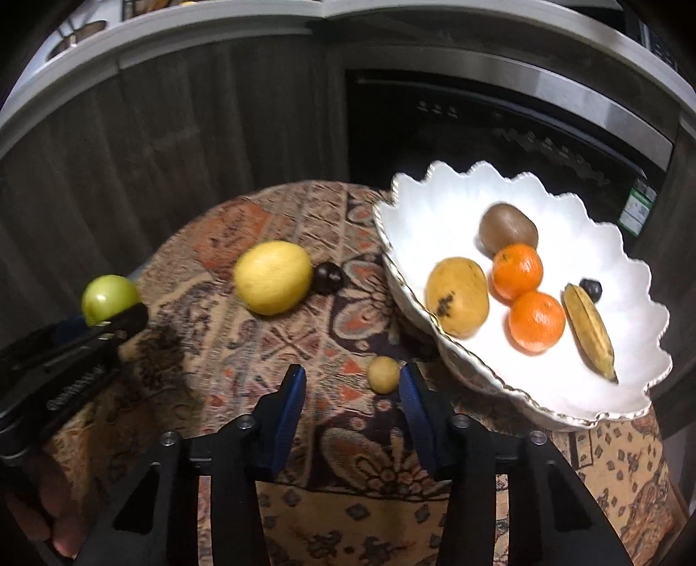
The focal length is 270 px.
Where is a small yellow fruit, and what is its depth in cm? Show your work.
Position in the image: (383, 373)
Opposite edges: (380, 394), (384, 356)
Size in the image = sqrt((384 - 380)^2 + (394 - 356)^2) = 38 px
Physical size ≈ 2.4 cm
Depth = focal length * physical size / size in the image = 270 * 2.4 / 38 = 17.1 cm
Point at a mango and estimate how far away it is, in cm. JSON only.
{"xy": [457, 296], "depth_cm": 15.9}
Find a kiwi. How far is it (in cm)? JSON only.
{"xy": [509, 229], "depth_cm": 20.4}
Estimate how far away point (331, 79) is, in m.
0.414
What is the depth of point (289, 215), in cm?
31.0
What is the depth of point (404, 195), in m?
0.219
